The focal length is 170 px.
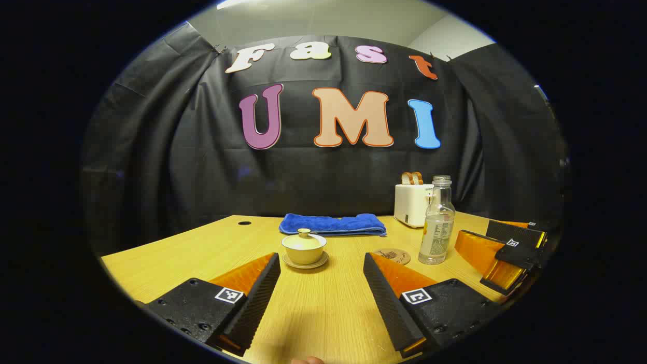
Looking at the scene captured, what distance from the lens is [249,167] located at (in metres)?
0.68

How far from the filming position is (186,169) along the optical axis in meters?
0.58

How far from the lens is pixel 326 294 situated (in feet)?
0.62

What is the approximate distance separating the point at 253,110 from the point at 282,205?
0.51 meters

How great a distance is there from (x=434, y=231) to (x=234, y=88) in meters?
1.04

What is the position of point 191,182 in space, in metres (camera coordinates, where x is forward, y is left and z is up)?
(0.594, 0.618, 0.000)

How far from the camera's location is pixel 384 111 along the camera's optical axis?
25.82 inches

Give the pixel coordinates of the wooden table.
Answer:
(163,264)

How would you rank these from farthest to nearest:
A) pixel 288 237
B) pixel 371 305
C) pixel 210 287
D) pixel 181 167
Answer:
pixel 181 167, pixel 288 237, pixel 371 305, pixel 210 287

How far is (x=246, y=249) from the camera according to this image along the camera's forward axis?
1.136 feet

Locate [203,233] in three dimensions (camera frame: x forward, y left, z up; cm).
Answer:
(41.9, 39.7, -18.9)

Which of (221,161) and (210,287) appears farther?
(221,161)

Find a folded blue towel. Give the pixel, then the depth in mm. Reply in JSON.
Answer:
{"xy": [332, 224], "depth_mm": 478}

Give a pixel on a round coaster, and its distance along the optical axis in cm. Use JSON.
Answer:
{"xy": [392, 255], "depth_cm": 29.8}

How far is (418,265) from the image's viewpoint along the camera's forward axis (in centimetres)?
24.2

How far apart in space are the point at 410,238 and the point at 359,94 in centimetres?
69.5

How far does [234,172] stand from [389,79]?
93.2 centimetres

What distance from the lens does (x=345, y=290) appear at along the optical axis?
0.20 metres

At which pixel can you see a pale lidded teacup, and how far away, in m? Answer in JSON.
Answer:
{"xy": [304, 248], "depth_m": 0.265}

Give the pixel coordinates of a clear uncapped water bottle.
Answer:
[436, 228]

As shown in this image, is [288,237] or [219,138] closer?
[288,237]

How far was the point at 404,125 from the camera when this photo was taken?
65.8 centimetres
